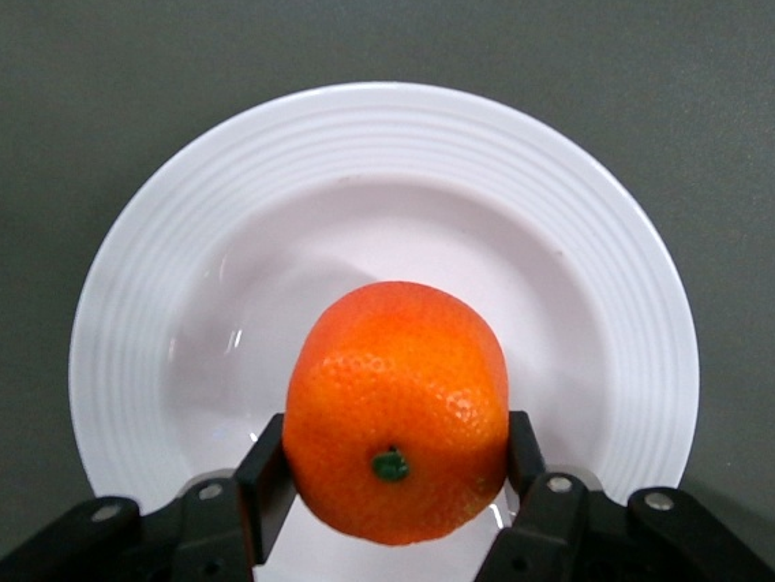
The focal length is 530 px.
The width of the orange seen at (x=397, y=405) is 56 mm.
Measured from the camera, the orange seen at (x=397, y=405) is 120 mm away.
